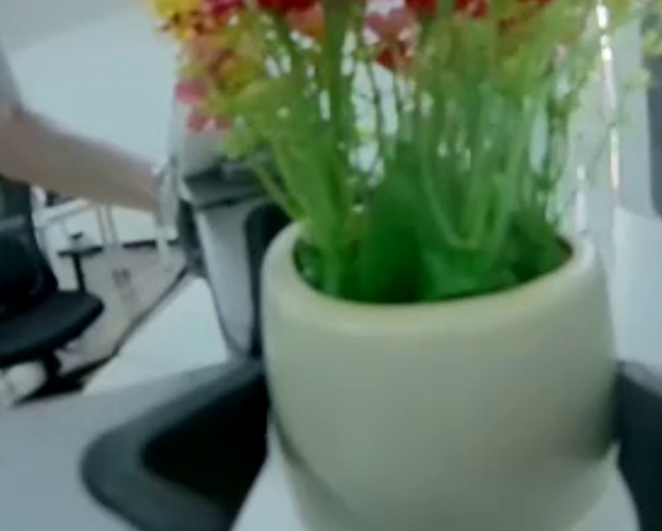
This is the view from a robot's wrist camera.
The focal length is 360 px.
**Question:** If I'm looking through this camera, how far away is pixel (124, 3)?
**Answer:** About 3.352m from the camera.

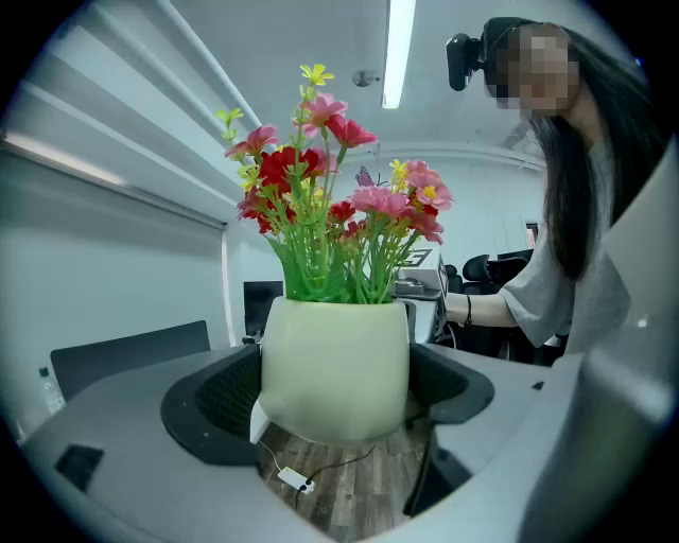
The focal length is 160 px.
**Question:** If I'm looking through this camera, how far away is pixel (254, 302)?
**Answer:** About 1.008m from the camera.

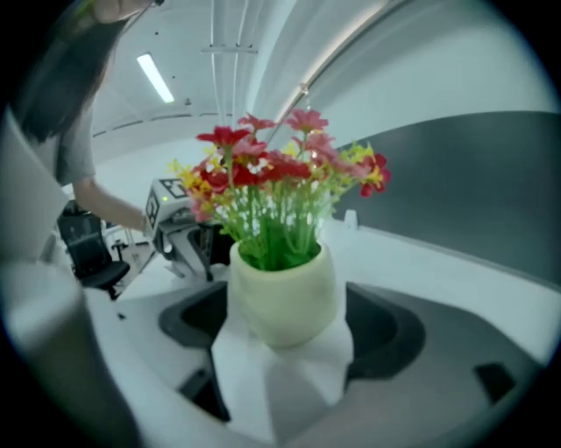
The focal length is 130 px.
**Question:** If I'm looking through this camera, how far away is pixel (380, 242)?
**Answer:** About 0.256m from the camera.

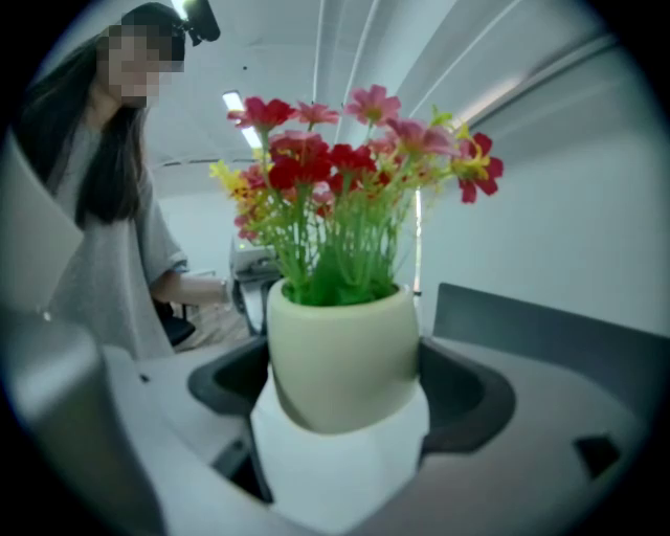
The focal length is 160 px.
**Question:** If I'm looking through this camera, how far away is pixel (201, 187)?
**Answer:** About 3.211m from the camera.

